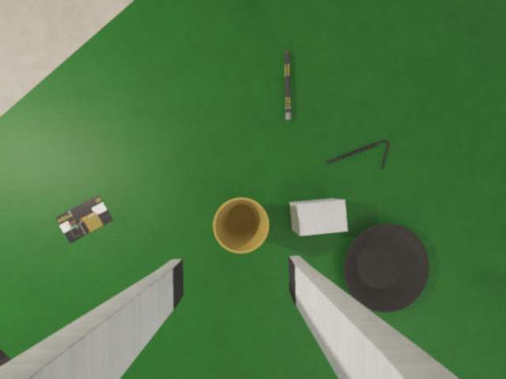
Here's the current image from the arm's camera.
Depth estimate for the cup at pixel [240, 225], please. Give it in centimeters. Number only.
38.9

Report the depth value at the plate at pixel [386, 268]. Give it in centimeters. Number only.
40.4

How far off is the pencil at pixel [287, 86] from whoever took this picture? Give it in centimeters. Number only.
38.9

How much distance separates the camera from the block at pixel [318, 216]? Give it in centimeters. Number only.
34.6

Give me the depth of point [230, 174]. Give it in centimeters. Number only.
39.2

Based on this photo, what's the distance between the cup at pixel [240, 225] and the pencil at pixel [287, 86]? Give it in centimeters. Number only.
27.6

